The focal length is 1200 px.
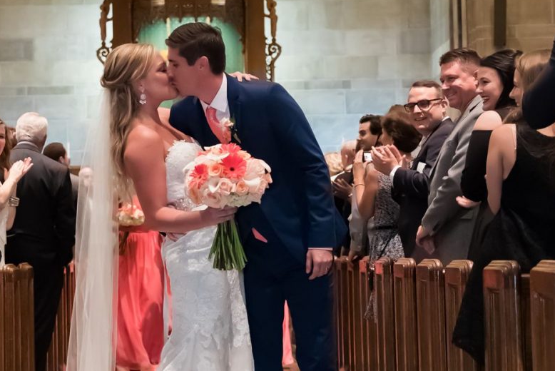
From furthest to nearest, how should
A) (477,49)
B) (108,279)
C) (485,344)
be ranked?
(477,49) → (108,279) → (485,344)

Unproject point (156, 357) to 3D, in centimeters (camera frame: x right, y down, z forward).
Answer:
(-94, 134, 930)

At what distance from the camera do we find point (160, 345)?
916cm

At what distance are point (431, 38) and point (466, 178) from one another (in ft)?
36.9

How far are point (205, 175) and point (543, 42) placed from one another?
9256 millimetres

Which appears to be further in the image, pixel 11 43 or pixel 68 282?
pixel 11 43

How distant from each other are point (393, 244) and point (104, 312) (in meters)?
2.81

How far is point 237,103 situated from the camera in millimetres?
4404

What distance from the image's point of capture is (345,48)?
15770 mm

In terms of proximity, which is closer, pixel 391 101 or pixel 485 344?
pixel 485 344

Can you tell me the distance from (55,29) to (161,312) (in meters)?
7.25

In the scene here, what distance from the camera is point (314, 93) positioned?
1568 cm

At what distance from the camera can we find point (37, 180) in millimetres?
7126

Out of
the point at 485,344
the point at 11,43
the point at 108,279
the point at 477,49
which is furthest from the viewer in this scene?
the point at 11,43

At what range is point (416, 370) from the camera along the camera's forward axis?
5.45 metres

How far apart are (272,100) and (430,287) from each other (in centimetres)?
109

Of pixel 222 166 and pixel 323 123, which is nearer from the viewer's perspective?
pixel 222 166

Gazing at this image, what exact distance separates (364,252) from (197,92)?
13.7 feet

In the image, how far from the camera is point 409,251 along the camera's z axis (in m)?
6.68

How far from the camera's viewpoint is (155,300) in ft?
30.7

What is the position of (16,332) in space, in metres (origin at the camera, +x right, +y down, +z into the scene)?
(-1.40, 0.79, 6.39)

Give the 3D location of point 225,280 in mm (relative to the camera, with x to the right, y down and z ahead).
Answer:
(-193, 350, 4413)

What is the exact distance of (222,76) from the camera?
4409 mm
